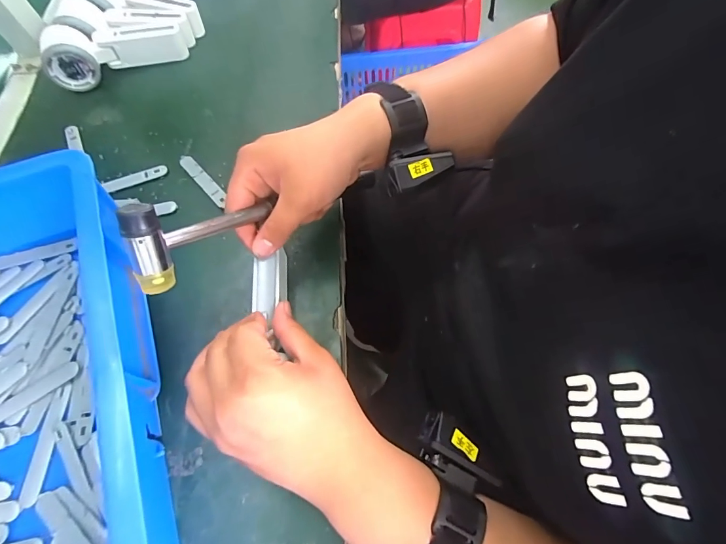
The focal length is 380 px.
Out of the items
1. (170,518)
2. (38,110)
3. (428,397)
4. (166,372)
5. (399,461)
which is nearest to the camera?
(399,461)

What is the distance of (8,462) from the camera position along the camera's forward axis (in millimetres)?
311

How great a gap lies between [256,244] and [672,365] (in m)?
0.283

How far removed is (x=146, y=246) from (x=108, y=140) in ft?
0.970

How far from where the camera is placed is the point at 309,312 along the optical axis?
0.363 metres

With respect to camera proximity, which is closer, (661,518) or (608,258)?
(661,518)

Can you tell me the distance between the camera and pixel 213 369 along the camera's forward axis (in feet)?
0.860

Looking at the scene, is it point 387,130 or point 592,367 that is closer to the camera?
point 592,367

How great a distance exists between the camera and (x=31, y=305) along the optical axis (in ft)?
1.191

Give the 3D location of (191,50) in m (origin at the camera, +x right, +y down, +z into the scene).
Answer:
(-0.239, -0.309, 0.531)

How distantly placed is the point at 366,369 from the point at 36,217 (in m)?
0.786

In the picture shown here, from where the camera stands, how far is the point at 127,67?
19.75 inches

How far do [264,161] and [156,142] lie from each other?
0.238 meters

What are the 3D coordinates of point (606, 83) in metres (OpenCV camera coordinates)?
(0.144, -0.112, 0.225)

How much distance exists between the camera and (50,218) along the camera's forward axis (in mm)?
372

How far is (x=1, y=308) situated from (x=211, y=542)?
0.958 ft

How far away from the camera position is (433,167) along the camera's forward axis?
338 mm

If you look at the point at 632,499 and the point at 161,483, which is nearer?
the point at 632,499

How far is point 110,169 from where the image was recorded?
0.439m

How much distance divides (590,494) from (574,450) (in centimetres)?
2.2

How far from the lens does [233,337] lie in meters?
0.267

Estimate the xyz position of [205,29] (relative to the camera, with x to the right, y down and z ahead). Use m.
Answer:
(-0.223, -0.344, 0.538)

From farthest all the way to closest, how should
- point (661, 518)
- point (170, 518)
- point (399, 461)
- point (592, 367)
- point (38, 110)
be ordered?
point (38, 110) > point (170, 518) > point (399, 461) > point (592, 367) > point (661, 518)
